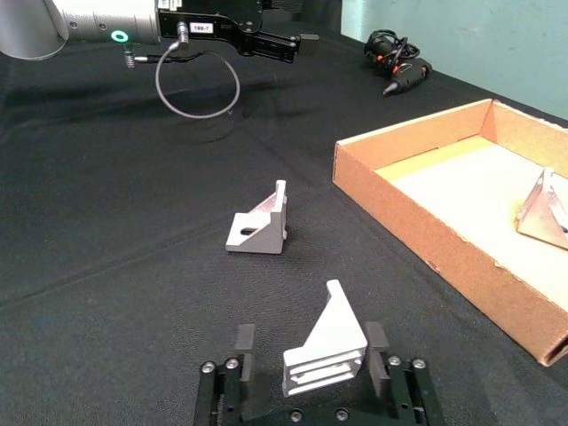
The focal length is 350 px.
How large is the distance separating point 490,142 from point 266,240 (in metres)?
0.29

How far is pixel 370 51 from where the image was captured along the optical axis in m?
0.53

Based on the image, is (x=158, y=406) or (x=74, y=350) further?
(x=74, y=350)

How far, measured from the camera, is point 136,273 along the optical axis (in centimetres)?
23.3

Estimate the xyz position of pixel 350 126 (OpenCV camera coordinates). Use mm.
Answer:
(76, -100, 400)

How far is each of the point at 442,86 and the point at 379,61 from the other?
97 mm

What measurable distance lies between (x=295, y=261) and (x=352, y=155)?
0.10 m

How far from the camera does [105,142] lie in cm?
36.6

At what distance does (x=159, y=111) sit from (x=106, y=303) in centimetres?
27.9

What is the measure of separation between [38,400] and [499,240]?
304 millimetres

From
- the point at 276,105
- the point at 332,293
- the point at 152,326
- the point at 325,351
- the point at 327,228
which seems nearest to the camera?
the point at 325,351

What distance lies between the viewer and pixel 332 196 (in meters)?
0.30

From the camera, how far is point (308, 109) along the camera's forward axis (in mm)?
434

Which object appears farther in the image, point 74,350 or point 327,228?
point 327,228

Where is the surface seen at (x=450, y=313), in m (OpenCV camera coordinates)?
(0.102, 0.061, 0.213)

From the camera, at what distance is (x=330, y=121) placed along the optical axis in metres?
0.41

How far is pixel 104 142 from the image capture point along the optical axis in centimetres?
36.6

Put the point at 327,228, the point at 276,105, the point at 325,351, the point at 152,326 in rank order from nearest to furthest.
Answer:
the point at 325,351
the point at 152,326
the point at 327,228
the point at 276,105

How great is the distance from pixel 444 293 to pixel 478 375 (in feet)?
0.17

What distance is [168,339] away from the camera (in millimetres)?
197

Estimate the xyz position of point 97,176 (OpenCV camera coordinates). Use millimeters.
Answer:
(-171, -35, 319)

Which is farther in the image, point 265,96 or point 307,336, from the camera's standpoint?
point 265,96

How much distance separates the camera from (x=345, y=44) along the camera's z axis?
0.66m
